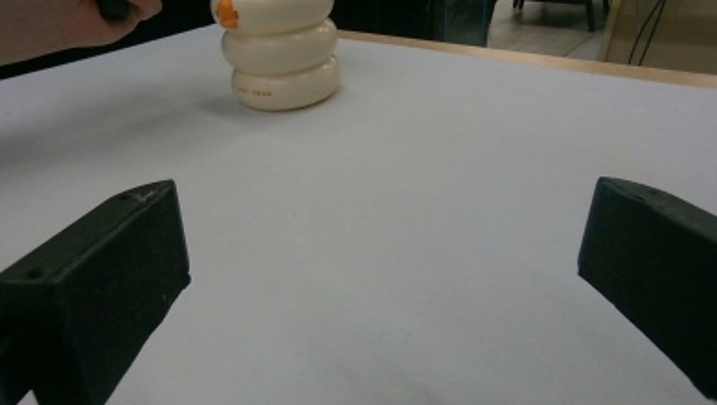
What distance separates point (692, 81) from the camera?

About 0.381m

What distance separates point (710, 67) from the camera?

About 1.197m

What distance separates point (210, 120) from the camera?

About 0.354m

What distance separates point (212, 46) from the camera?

About 0.566m

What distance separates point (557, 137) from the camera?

About 0.280m

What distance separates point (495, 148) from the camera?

About 0.275m

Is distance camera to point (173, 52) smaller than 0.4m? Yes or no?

No

